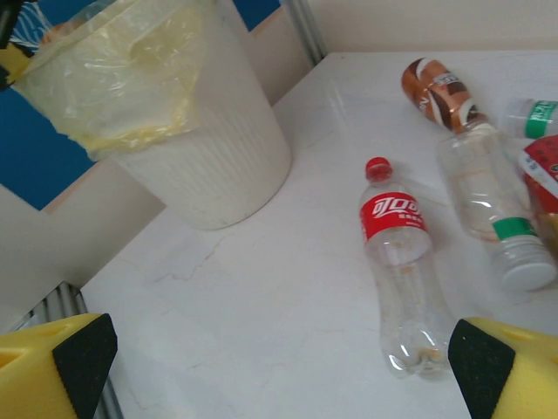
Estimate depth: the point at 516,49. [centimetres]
about 49.3cm

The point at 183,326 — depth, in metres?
about 0.436m

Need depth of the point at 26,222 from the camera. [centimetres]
about 57.4cm

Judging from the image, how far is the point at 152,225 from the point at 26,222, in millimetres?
about 202mm

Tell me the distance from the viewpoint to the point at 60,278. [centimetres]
about 63.7cm

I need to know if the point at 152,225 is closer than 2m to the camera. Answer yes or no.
yes

